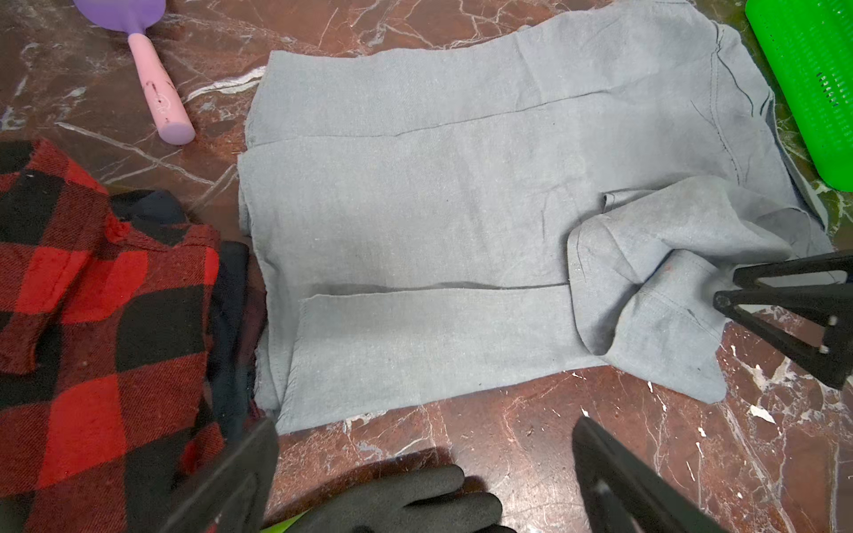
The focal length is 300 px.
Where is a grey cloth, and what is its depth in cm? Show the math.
Pixel: (428, 167)
Edges: (514, 33), (550, 373)
Apparent size = √((550 − 514)² + (373 − 33)²) = 342 px
Physical size ≈ 34.6 cm
Distance from the camera = focal length × physical size / apparent size = 300 × 34.6 / 342 = 30.4 cm
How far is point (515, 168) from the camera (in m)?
0.320
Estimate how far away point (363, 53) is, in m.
0.332
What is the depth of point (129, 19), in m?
0.276
